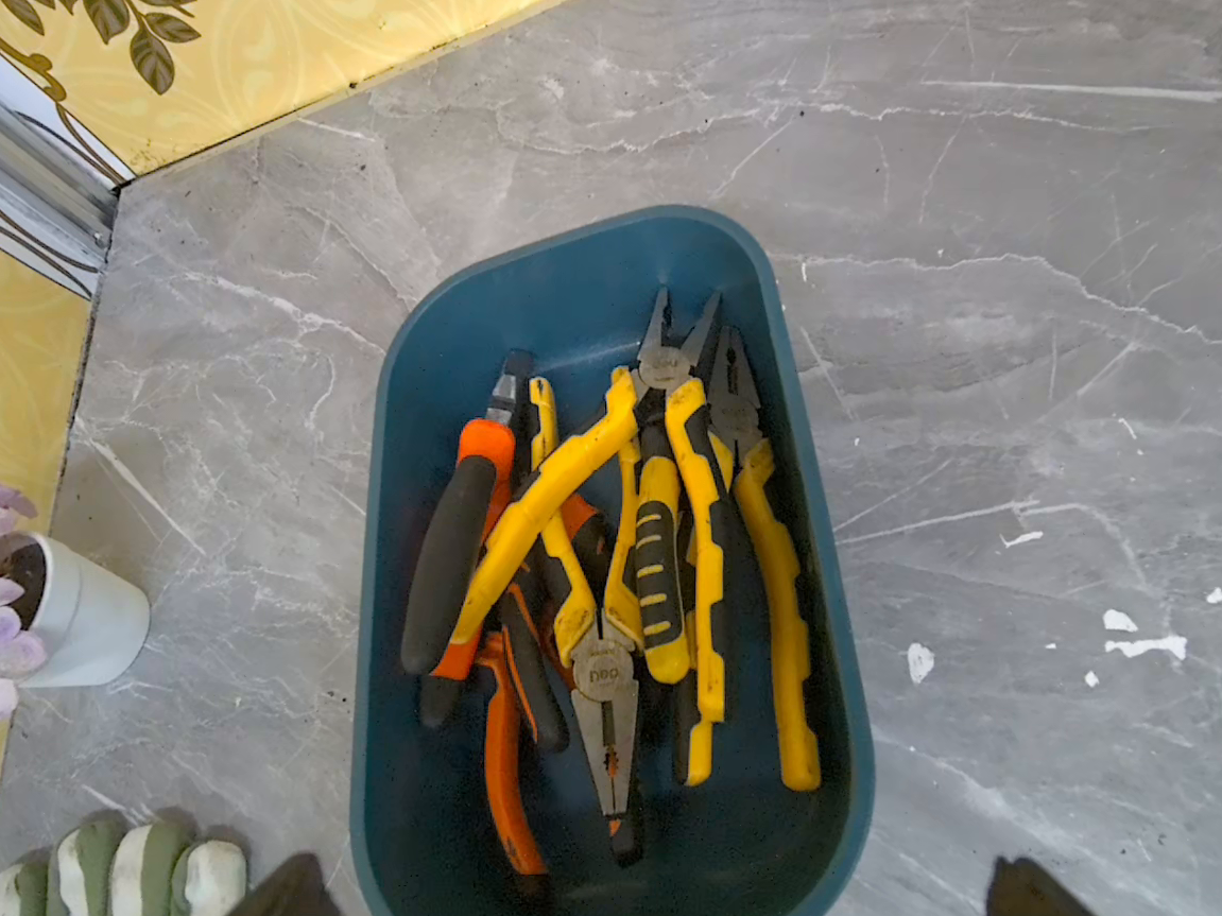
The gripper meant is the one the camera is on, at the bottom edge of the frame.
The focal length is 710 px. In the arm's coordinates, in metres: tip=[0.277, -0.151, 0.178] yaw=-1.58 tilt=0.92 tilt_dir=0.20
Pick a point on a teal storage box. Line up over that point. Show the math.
Teal storage box: at (741, 874)
Going straight down, the gripper lands at: (775, 861)
Error right in the image: about -0.012 m
Error up in the image: about -0.004 m
Image right, in the arm's axes = (cos(yaw), sin(yaw)) = (cos(-1.58), sin(-1.58)) = (-0.009, -1.000)
Image up, in the arm's axes = (-sin(yaw), cos(yaw)) = (1.000, -0.009)
Move = error right * image right + error up * image up = -0.012 * (-0.009, -1.000) + (-0.004) * (1.000, -0.009) = (-0.004, 0.012) m
Goal = tip + move = (0.277, -0.151) + (-0.004, 0.012) = (0.273, -0.139) m
Length of the move = sqrt((-0.004)^2 + 0.012^2) = 0.013 m
Lined up before the move (within 0.02 m)? 0.013 < 0.02, so yes
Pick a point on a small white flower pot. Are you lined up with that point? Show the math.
Small white flower pot: at (90, 626)
Going straight down, the gripper lands at: (775, 861)
Error right in the image: about -0.311 m
Error up in the image: about 0.093 m
Image right, in the arm's axes = (cos(yaw), sin(yaw)) = (cos(-1.58), sin(-1.58)) = (-0.009, -1.000)
Image up, in the arm's axes = (-sin(yaw), cos(yaw)) = (1.000, -0.009)
Move = error right * image right + error up * image up = -0.311 * (-0.009, -1.000) + 0.093 * (1.000, -0.009) = (0.096, 0.310) m
Goal = tip + move = (0.277, -0.151) + (0.096, 0.310) = (0.373, 0.159) m
Length of the move = sqrt(0.096^2 + 0.310^2) = 0.325 m
Lined up (within 0.02 m)? 0.325 >= 0.02, so no
